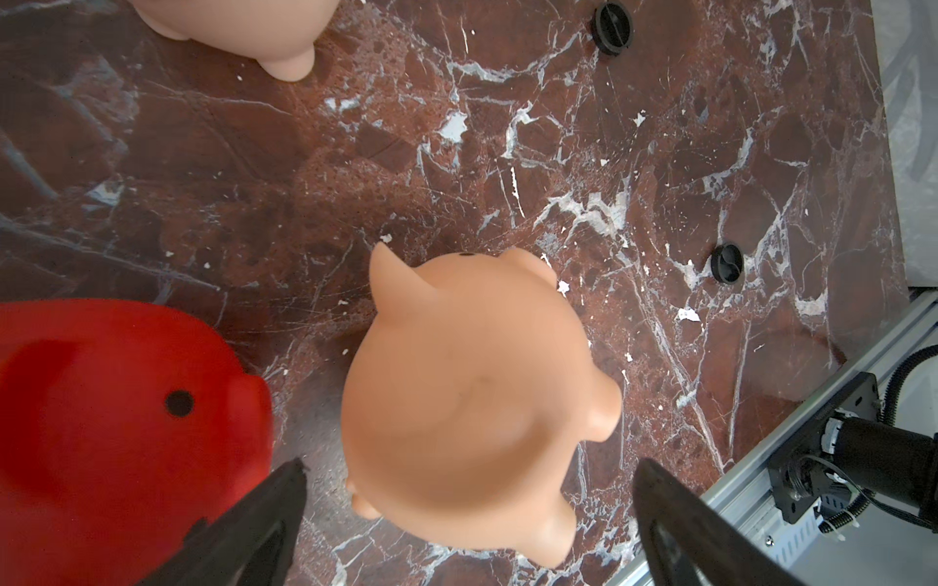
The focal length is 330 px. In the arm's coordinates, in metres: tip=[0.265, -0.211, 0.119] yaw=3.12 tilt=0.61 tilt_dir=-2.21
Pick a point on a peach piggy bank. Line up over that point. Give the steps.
Peach piggy bank: at (477, 395)
Spot straight below the gripper: (457, 463)
Offset right in the picture ~ 0.007 m
Offset up in the picture ~ 0.020 m
Picture right, in the arm's axes = (cos(yaw), sin(yaw)) = (cos(3.12), sin(3.12)) = (-1.000, 0.022)
Picture up, in the arm's axes = (-sin(yaw), cos(yaw)) = (-0.022, -1.000)
Move = offset right * picture right + offset up * picture up = 0.007 * (-1.000, 0.022) + 0.020 * (-0.022, -1.000) = (-0.007, -0.020) m
Target = tip + move = (0.265, -0.211) + (-0.007, -0.020) = (0.258, -0.231) m
Distance to move = sqrt((-0.007)**2 + (-0.020)**2) = 0.021 m
Lined up before moving (within 0.02 m)? 0.021 >= 0.02, so no
